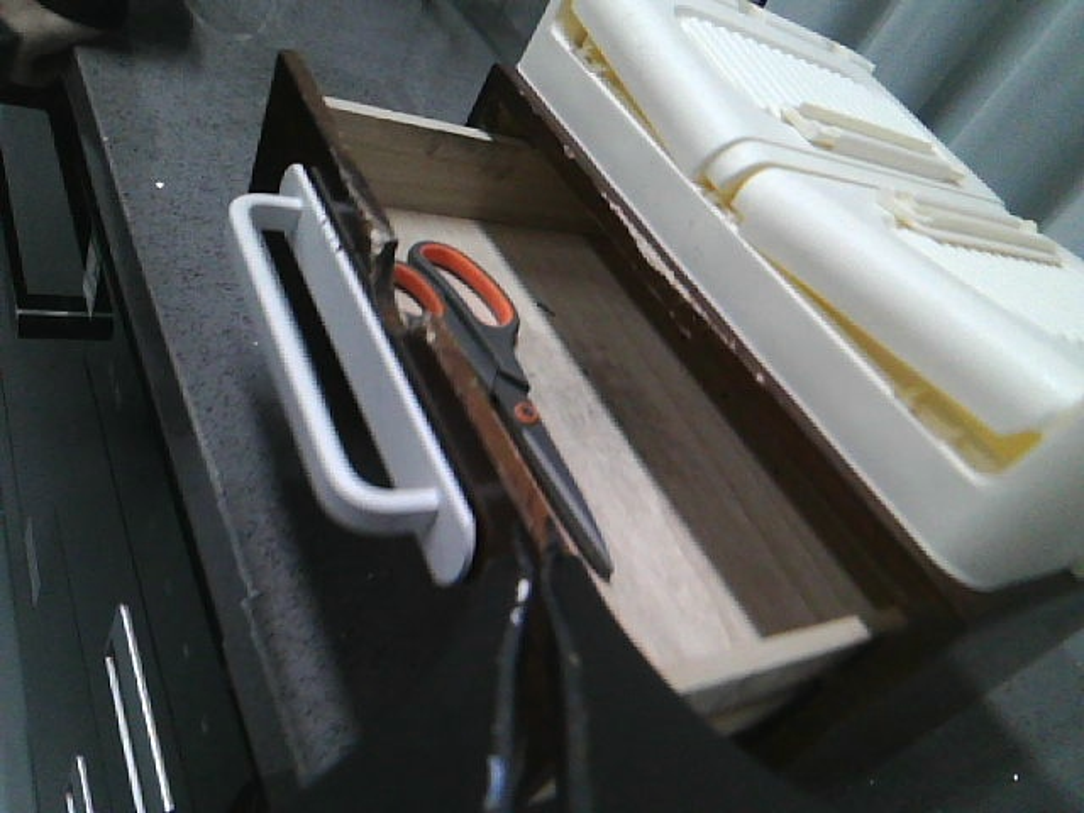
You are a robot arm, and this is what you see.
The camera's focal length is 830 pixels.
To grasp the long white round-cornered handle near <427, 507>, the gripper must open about 3.8 cm.
